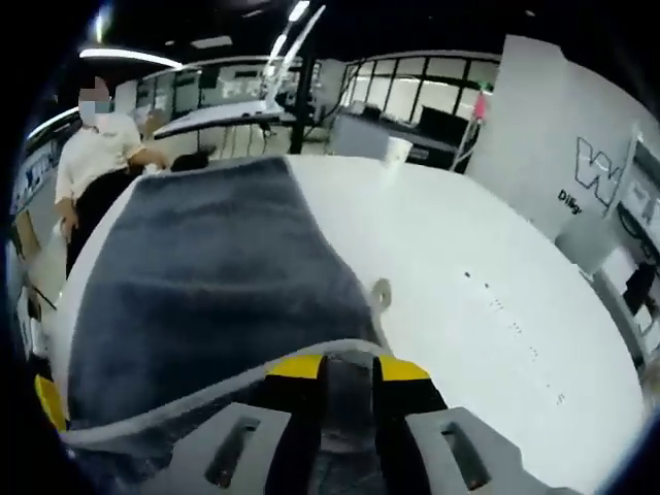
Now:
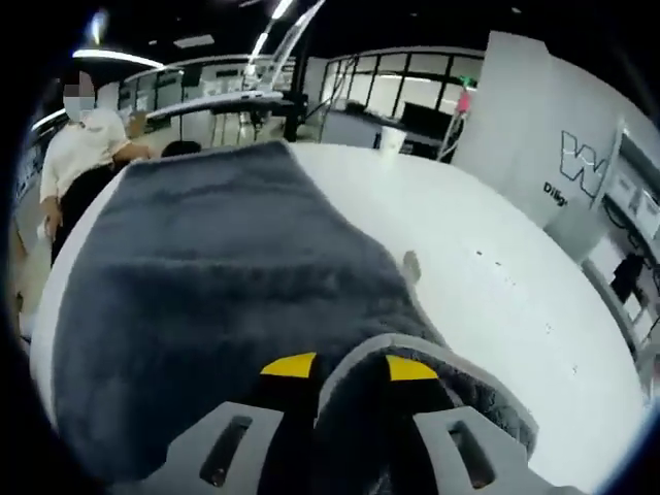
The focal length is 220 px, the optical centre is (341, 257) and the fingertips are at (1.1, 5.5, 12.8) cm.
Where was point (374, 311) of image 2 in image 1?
[339, 336]
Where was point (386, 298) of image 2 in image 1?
[350, 325]
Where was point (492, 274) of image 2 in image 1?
[477, 297]
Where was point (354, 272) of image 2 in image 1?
[322, 300]
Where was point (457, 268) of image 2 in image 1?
[436, 293]
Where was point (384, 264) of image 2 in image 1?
[351, 293]
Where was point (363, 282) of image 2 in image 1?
[329, 309]
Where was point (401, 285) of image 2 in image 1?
[366, 313]
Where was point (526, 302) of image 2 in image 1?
[512, 326]
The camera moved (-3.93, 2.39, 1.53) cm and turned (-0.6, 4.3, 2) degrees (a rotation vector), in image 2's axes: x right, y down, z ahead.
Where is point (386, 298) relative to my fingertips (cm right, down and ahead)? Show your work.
Match in image 1: (350, 325)
Lens distortion: small
With the camera's turn undone = (350, 325) rotated by (0.6, -4.3, -2) degrees = (336, 322)
Parallax in x = 336 - 386 = -50 px
Pixels from centre = 336 - 341 = -5 px
Depth = (focal length * move right - pixels from centre * move ahead) / parallax = (220 * (-3.93) - (-5) * 1.53) / (-50) = (-864.6 - (-7.65)) / (-50) = -856.95 / (-50) = 17.1 cm
Right of the camera: about 3.6 cm
Down from the camera: about 3.3 cm
Offset = (right, down, depth) - fingertips = (3.6, 3.3, 17.1) - (1.1, 5.5, 12.8) = (2.5, -2.2, 4.3) cm
Between the fingers? no
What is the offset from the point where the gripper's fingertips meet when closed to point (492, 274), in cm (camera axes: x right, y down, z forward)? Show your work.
Match in image 1: (477, 297)
Lens distortion: too large to triangulate
Estimated depth: about 22.6 cm
Right of the camera: about 18.8 cm
Down from the camera: about 2.1 cm
Offset = (right, down, depth) - fingertips = (18.8, 2.1, 22.6) - (1.1, 5.5, 12.8) = (17.7, -3.4, 9.8) cm
Between the fingers? no
